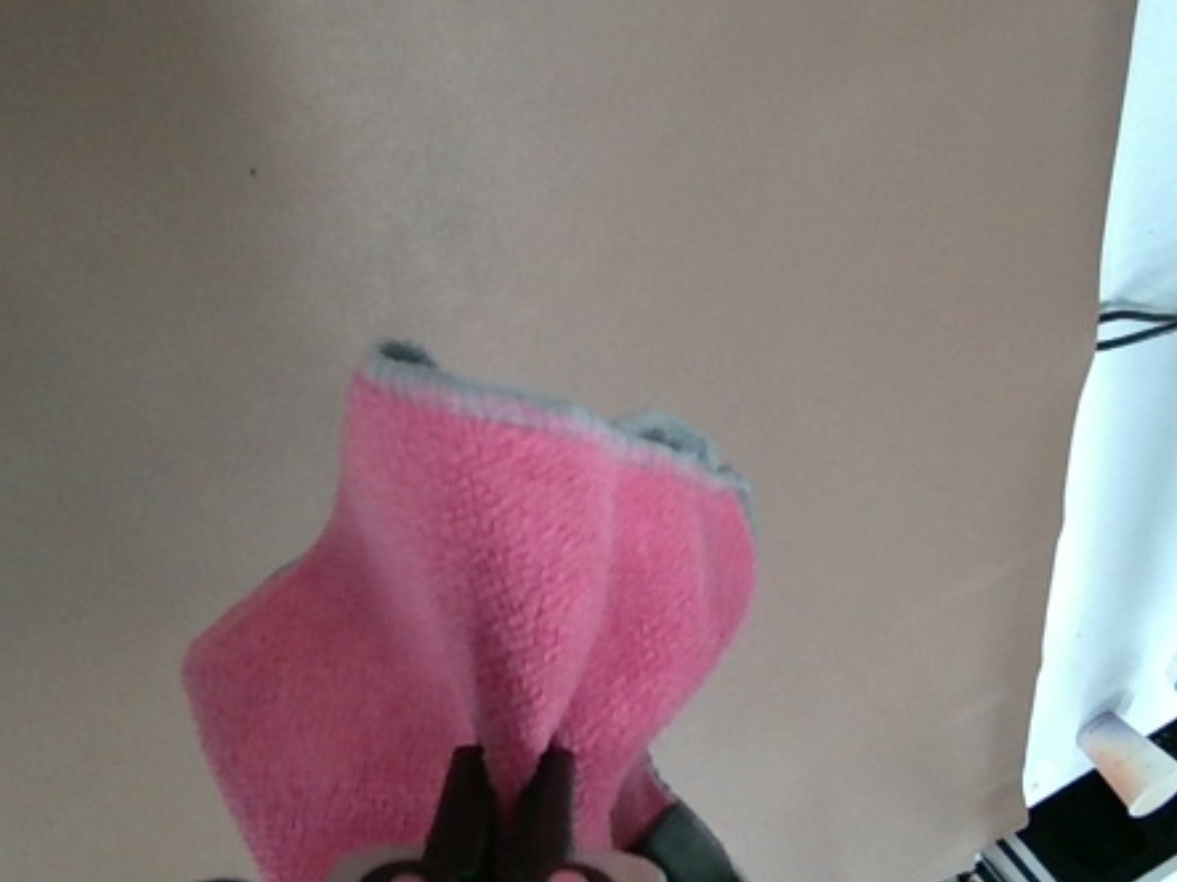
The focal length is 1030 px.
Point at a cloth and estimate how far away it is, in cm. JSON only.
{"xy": [524, 580], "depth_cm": 14.9}
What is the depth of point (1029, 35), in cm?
50.2
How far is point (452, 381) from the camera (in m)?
0.15
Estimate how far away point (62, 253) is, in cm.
36.5
